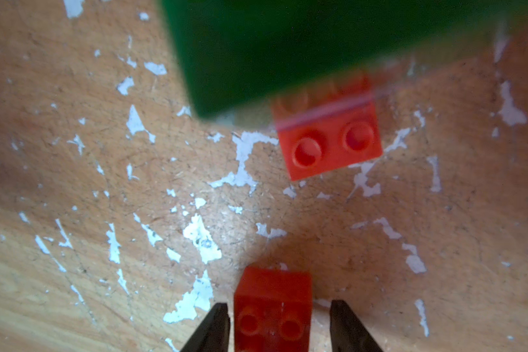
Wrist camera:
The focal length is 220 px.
Prompt: The gripper tips — how far from the loose red brick seen at (273, 323)? Reply in plain English.
Response: The gap between the jaw tips and the loose red brick seen at (273, 323) is about 0.9 cm.

